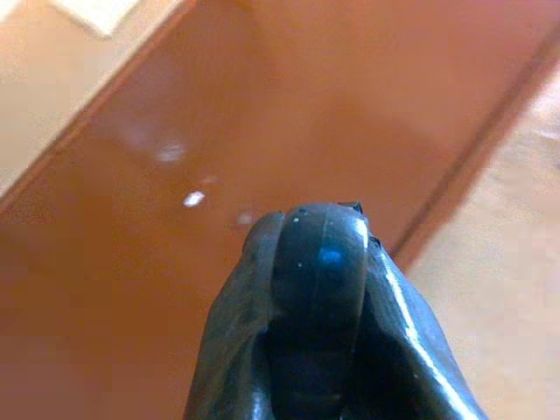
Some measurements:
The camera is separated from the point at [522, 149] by 25.0 in.
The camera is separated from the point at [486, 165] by 25.2 in.
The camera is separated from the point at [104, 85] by 35.0 in.
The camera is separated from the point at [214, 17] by 34.4 in.
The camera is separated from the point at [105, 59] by 35.2 in.
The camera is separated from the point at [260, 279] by 2.7 in.
